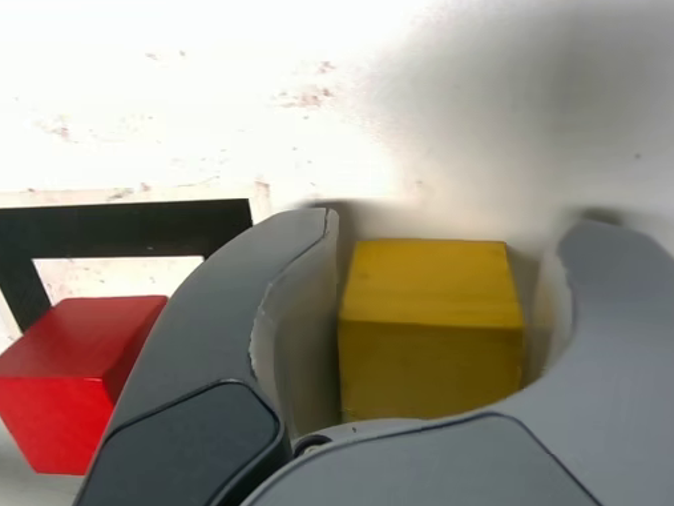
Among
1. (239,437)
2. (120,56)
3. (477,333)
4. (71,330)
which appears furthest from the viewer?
(71,330)

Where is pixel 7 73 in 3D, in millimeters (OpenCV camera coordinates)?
(-91, -49, 141)

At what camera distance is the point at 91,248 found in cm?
16.5

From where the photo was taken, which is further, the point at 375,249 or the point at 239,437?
the point at 375,249

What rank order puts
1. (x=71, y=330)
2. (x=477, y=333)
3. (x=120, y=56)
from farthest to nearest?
(x=71, y=330)
(x=120, y=56)
(x=477, y=333)

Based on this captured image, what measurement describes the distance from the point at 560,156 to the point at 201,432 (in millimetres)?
107

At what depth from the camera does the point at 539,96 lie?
0.124 meters

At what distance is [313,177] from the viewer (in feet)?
0.468

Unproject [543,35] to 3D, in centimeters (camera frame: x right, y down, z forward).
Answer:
(4.6, -4.9, 11.8)

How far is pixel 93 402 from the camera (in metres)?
0.140

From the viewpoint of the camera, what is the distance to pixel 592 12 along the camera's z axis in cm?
11.4

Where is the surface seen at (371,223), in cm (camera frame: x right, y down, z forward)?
(1.0, -0.8, 14.6)

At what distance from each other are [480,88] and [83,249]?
12.9 centimetres

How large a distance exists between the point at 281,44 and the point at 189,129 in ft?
0.114

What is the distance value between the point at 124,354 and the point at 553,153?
0.128m

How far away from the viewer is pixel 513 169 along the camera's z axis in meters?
0.133

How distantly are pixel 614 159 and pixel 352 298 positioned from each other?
73mm

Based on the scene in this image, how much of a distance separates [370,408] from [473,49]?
0.089 m

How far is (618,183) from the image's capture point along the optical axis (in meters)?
0.131

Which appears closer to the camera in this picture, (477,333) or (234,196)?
(477,333)

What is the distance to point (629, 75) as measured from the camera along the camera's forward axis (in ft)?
0.391

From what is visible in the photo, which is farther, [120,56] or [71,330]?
[71,330]

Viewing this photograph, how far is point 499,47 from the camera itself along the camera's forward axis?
4.74 inches
